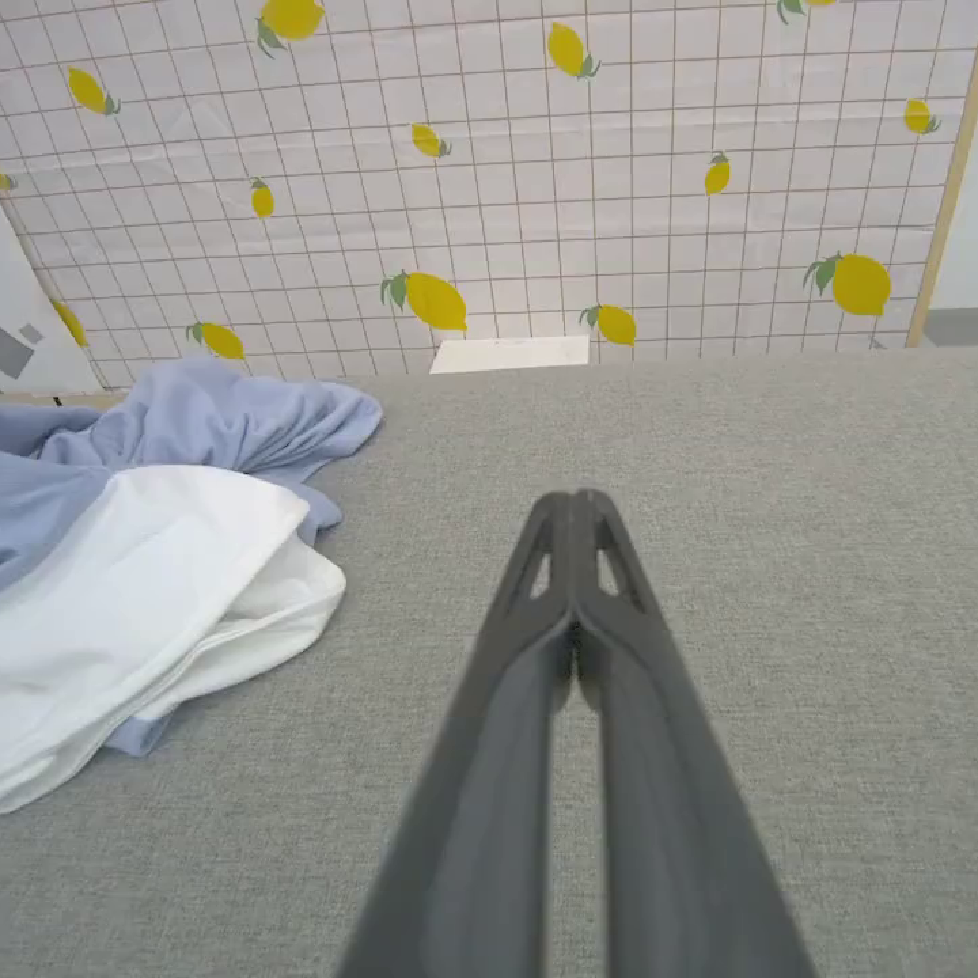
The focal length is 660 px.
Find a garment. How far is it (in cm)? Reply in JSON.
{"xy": [84, 511], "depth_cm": 23.5}
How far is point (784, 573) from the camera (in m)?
0.274
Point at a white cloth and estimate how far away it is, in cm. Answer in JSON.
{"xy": [181, 595], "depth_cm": 23.6}
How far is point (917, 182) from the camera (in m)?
0.813
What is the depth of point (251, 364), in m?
1.015
